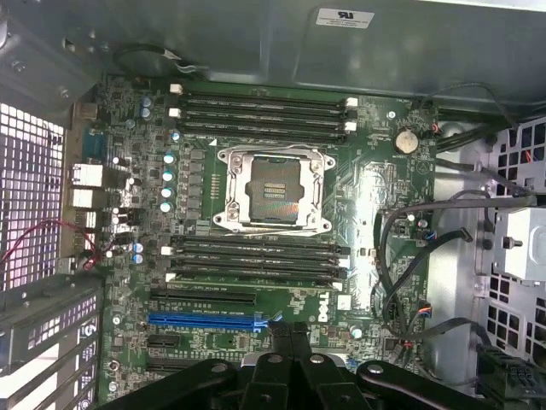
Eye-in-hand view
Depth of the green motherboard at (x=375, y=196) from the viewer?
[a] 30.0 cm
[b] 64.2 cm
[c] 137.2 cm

[a] 30.0 cm

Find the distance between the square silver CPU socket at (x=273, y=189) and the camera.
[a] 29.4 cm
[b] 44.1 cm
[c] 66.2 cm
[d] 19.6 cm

[a] 29.4 cm

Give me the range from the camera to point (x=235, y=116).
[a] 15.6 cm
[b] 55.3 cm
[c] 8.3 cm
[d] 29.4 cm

[d] 29.4 cm

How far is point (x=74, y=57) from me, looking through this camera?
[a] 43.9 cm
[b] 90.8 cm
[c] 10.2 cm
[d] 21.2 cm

[d] 21.2 cm

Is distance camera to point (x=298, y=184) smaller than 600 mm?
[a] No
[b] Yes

[b] Yes

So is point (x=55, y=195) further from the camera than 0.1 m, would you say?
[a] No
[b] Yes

[b] Yes

